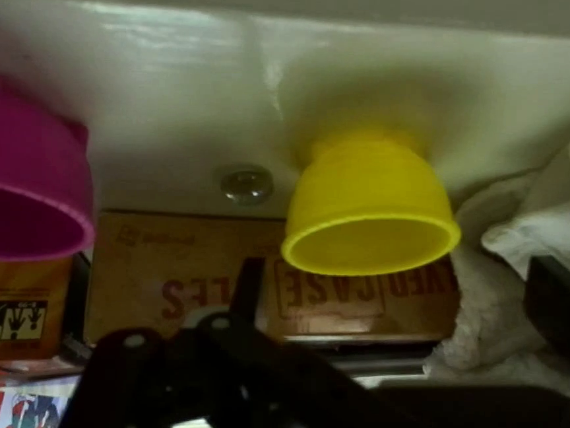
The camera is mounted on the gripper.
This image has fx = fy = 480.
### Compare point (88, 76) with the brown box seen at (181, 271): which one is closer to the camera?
point (88, 76)

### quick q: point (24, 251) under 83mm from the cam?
no

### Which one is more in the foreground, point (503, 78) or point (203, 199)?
point (503, 78)

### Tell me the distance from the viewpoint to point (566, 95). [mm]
141

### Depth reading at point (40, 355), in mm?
204

